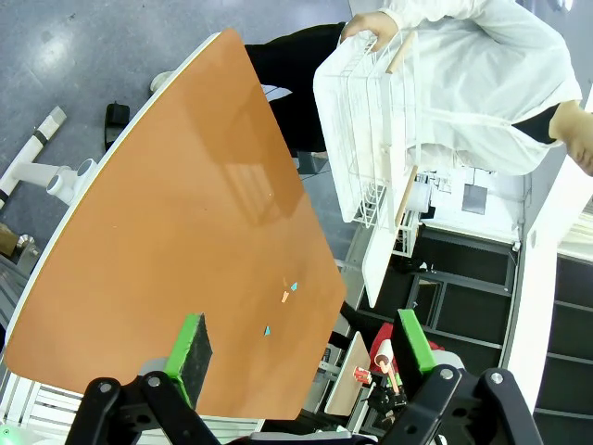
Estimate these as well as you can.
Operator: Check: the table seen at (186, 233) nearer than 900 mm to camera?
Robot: yes
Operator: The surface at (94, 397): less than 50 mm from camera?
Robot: no
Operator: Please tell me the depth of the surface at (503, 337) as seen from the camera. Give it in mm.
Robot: 3063 mm
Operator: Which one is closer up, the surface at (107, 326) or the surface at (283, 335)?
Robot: the surface at (107, 326)
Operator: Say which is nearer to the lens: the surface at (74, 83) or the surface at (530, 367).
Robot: the surface at (74, 83)
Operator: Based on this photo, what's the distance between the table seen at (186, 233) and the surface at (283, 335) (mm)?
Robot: 496 mm
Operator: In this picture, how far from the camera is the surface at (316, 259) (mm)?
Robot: 994 mm
